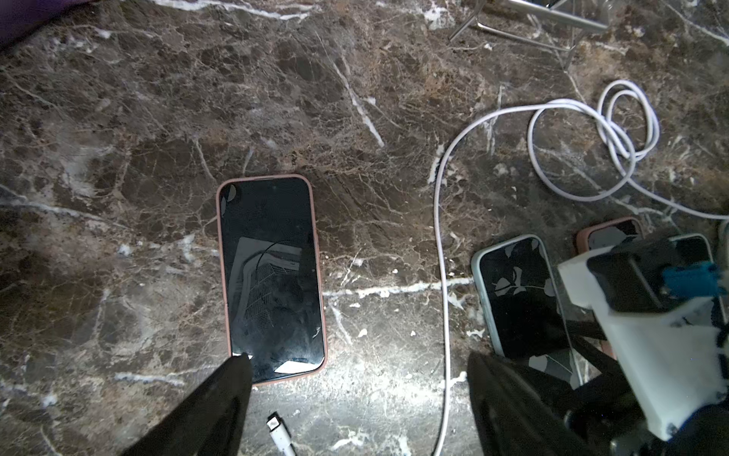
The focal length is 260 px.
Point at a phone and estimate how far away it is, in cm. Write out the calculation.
Position in the image: (267, 227)
Opposite edges: (223, 283), (320, 275)
Apparent size = sqrt((320 - 223)**2 + (283 - 275)**2) = 97 px
Real size ~ 7.3 cm
Distance = focal length * real size / apparent size = 260 * 7.3 / 97 = 19.6 cm
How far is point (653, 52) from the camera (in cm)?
30.6
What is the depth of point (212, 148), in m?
0.211
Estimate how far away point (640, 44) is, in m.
0.304
